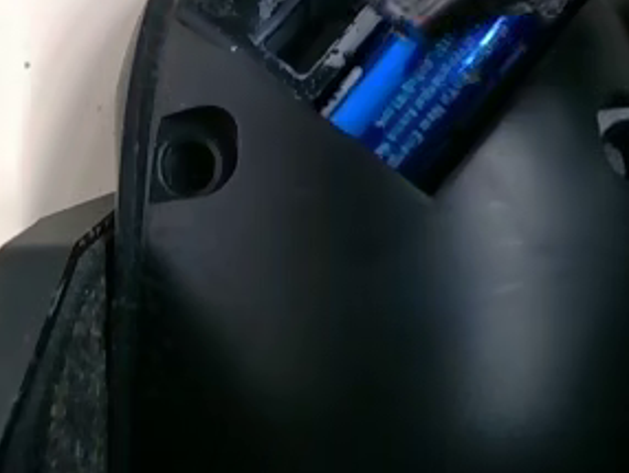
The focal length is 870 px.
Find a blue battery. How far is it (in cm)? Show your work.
Position in the image: (416, 97)
Opposite edges: (385, 31), (487, 107)
Size in the image = √((487 - 385)² + (107 - 31)²) = 127 px
Real size ≈ 1.2 cm
Depth = focal length · real size / size in the image = 870 · 1.2 / 127 = 8.2 cm
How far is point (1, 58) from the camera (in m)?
0.12
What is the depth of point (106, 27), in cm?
11.4
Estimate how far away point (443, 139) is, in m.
0.08
